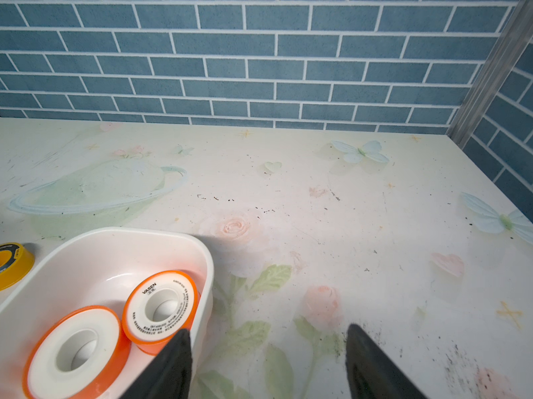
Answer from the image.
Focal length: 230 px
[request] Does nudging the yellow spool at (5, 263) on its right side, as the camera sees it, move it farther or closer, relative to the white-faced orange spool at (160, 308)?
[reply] farther
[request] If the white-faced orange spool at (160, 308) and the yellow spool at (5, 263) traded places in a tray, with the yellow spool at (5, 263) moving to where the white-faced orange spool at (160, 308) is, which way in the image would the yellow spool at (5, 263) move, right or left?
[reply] right
